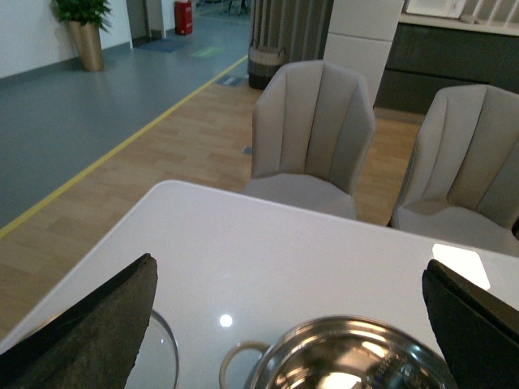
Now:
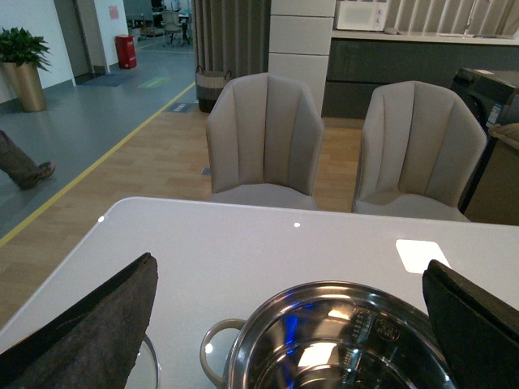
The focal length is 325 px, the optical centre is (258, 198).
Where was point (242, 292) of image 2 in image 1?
[268, 298]
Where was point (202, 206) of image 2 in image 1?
[239, 199]
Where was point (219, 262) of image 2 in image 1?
[249, 262]
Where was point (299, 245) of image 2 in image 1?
[332, 257]
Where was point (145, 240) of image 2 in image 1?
[177, 228]
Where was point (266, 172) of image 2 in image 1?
[308, 163]
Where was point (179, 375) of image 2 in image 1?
[197, 376]
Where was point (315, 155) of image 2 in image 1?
[362, 153]
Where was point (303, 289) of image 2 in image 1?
[331, 322]
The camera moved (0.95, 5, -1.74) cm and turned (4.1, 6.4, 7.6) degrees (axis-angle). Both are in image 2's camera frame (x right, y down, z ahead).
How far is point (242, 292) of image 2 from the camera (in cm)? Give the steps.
Same point in image 1: (268, 298)
Lens distortion: small
Corrected for the turn = (268, 298) rotated by (-4.1, -6.4, -7.6) degrees = (247, 324)
Disparity in y = 324 - 292 = 32 px
Pixels from centre = 324 - 198 = 126 px
Depth = (focal length × move down - pixels from centre × move ahead) / disparity = (325 × 5 - 126 × (-1.74)) / 32 = (1625 - (-219.24)) / 32 = 1844.24 / 32 = 57.6 cm
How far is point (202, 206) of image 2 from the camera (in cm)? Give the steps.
Same point in image 1: (239, 199)
Lens distortion: small
Corrected for the turn = (239, 199) rotated by (-4.1, -6.4, -7.6) degrees = (204, 227)
Disparity in y = 227 - 206 = 21 px
Pixels from centre = 227 - 198 = 29 px
Depth = (focal length × move down - pixels from centre × move ahead) / disparity = (325 × 5 - 29 × (-1.74)) / 21 = (1625 - (-50.46)) / 21 = 1675.46 / 21 = 79.8 cm
